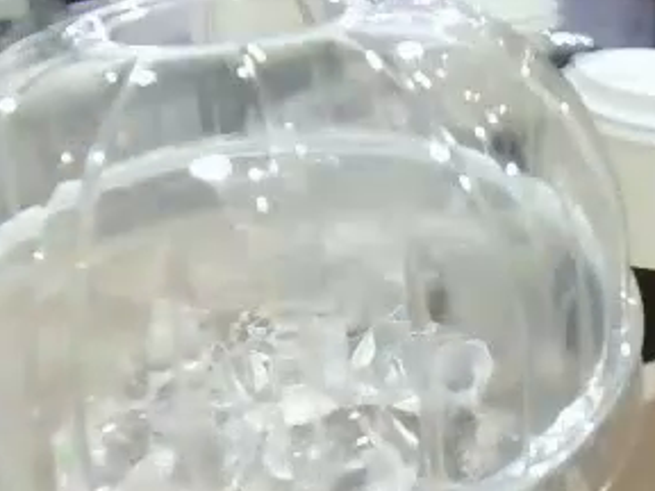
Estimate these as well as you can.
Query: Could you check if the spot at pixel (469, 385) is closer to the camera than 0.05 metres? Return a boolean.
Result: false
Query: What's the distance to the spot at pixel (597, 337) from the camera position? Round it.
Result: Depth: 0.08 metres.
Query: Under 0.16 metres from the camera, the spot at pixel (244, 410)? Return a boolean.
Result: true
